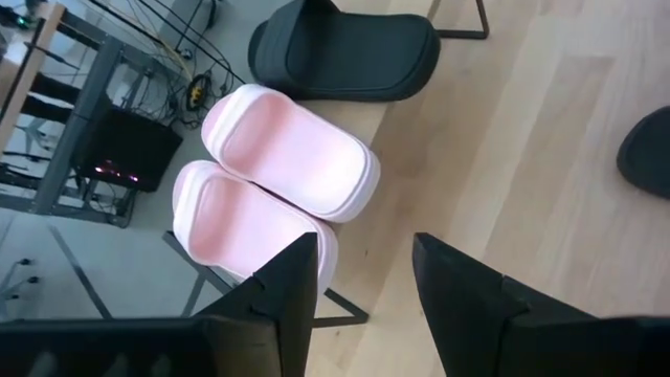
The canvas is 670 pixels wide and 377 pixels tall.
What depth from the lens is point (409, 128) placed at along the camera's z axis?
1.530 ft

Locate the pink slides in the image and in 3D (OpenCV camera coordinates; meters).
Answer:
[283, 183], at (-0.052, -0.008, 0.324)

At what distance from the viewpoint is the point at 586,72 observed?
0.366 metres

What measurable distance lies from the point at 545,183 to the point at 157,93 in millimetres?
2720

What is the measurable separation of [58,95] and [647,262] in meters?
2.787

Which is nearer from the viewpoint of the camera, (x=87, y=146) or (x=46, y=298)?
(x=87, y=146)

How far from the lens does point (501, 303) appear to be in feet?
0.206

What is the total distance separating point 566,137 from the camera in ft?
1.182

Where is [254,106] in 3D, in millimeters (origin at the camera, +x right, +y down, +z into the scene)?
(-80, -83, 326)

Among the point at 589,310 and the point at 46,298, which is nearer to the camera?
the point at 589,310

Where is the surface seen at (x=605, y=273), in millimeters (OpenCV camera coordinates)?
(251, 77, 314)

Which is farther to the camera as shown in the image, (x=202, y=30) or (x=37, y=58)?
(x=202, y=30)

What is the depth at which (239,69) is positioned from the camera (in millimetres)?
2200

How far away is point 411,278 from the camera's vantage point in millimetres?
411

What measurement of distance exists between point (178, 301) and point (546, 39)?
2133 mm

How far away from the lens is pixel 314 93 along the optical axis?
338mm

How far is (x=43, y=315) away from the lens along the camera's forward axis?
111.16 inches

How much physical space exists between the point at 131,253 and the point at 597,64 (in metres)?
2.711
